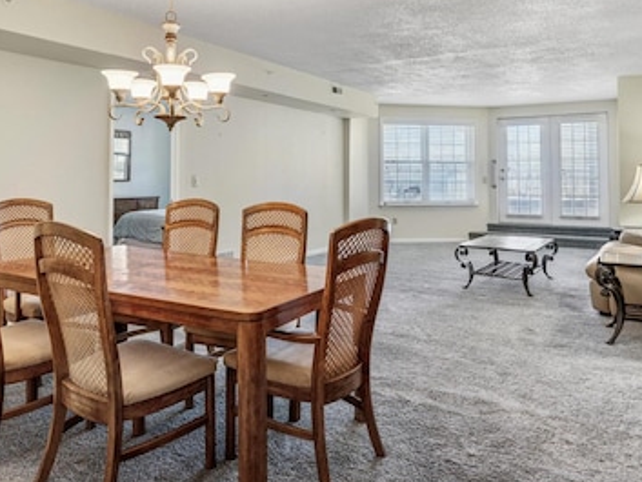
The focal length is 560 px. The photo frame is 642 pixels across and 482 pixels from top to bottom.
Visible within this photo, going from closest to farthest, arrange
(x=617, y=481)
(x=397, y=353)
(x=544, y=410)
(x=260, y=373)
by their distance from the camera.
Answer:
(x=260, y=373) → (x=617, y=481) → (x=544, y=410) → (x=397, y=353)

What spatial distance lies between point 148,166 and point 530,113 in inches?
254

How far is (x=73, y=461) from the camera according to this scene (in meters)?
2.34

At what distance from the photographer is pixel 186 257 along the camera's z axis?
125 inches

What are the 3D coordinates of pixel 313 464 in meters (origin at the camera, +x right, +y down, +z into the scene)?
(-0.04, 0.90, 2.39)

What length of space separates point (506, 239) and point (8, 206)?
5143 millimetres

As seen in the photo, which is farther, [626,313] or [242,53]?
[242,53]

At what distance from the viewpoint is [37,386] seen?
274 centimetres

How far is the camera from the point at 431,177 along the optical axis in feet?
32.6

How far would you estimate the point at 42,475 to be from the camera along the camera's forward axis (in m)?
2.11

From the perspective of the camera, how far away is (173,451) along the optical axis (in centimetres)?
246

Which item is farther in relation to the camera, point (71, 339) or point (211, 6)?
point (211, 6)

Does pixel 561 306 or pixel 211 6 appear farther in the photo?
pixel 561 306

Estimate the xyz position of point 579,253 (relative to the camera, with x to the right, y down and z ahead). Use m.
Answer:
(3.73, 0.15, 8.57)

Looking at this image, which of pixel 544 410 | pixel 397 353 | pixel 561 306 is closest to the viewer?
pixel 544 410

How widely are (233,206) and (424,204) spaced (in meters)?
4.19

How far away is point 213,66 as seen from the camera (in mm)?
5289

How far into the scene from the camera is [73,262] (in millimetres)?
1862

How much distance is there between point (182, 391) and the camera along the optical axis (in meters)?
2.15

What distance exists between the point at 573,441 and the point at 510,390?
1.94ft

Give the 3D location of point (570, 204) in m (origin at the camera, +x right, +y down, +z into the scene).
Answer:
(4.04, -0.63, 9.51)

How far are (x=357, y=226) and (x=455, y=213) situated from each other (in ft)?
27.0

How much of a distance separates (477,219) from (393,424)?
7762mm
